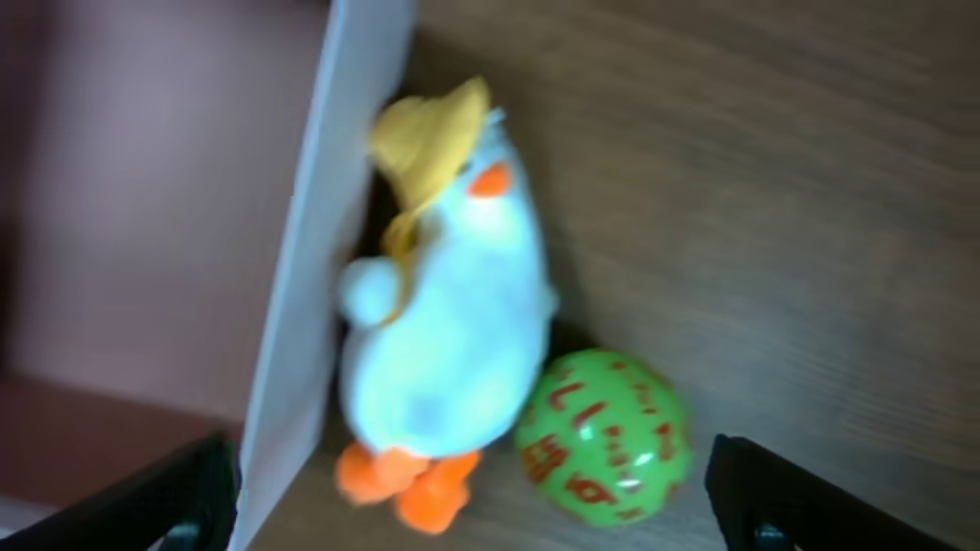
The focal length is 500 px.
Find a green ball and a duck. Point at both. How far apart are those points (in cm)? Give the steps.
Green ball: at (602, 436), depth ≈ 16.4 cm
Duck: at (444, 320), depth ≈ 16.5 cm
Gap in the image plane ≈ 6.5 cm
Depth gap = 16.5 - 16.4 = 0.1 cm
Total distance = √(gap in the image plane² + depth gap²) = √(6.5² + 0.1²) = 6.5 cm
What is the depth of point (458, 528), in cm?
23.2
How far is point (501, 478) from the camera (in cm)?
23.1
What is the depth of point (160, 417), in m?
0.22
